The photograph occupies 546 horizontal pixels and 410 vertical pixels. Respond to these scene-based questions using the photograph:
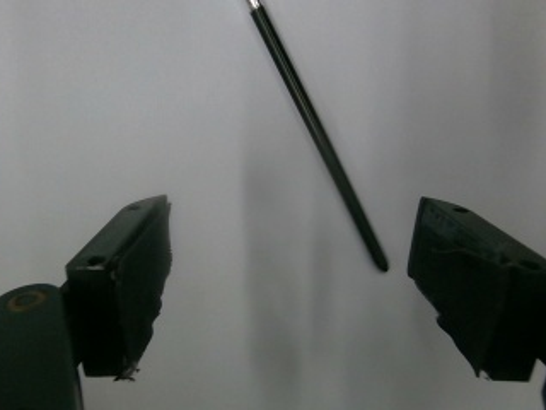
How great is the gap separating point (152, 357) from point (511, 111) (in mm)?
181

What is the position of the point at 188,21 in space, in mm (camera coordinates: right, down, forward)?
(-34, -73, 145)

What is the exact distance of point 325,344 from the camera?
162 millimetres

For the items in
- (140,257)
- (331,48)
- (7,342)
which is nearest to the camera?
(7,342)

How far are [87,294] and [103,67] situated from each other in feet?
0.376

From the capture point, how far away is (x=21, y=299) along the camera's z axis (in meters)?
0.063

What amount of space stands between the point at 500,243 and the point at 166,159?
0.121 meters

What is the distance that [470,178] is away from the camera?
0.500ft

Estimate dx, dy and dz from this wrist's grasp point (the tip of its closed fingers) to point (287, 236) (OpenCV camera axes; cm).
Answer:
(0.3, 0.7, 4.3)

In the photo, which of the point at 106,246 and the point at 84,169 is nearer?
the point at 106,246

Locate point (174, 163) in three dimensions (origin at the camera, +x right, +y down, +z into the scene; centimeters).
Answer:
(-4.1, -1.7, 15.2)

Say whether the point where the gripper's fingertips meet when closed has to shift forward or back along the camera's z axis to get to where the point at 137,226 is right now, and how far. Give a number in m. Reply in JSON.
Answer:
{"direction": "back", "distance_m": 0.031}

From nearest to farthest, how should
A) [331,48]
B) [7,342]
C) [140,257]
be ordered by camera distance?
[7,342]
[140,257]
[331,48]

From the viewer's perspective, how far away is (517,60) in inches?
5.77

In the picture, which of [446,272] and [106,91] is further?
[106,91]

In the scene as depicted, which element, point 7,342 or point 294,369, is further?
point 294,369

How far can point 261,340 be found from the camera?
0.532 ft

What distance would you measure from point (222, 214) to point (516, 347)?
109mm

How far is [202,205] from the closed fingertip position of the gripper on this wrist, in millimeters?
53

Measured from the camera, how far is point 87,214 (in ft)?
0.509

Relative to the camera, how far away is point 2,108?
149mm

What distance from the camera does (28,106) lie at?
5.88 inches

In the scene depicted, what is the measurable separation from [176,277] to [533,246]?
5.84 inches

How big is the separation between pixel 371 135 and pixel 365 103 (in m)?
0.013

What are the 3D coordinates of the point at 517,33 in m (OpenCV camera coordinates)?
(0.093, -0.065, 0.145)

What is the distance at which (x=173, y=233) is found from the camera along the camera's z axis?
156 mm

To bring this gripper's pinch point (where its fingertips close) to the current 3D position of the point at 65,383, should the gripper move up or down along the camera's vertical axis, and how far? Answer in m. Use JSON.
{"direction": "down", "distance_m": 0.017}
